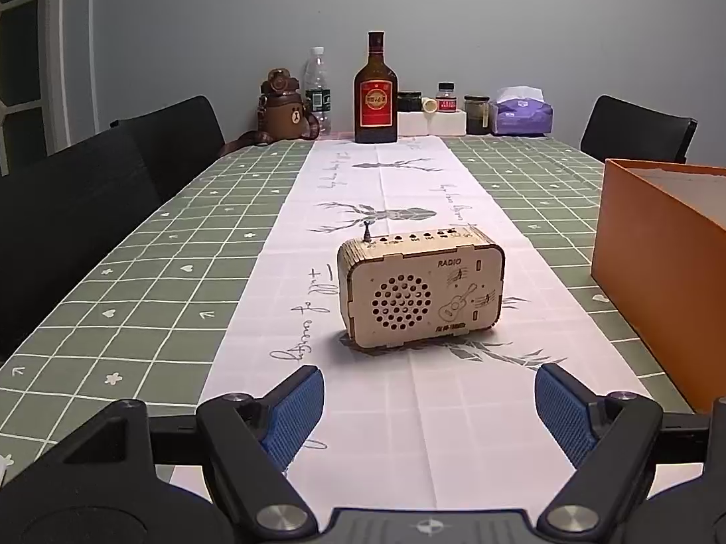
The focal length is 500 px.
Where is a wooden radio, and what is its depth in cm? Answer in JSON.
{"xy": [410, 287], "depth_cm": 33.8}
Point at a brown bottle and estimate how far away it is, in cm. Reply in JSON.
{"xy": [377, 83], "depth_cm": 104.2}
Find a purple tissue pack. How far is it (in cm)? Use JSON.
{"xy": [520, 117], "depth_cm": 119.1}
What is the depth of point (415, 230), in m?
0.583
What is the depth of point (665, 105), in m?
1.327
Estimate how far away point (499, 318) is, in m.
0.374
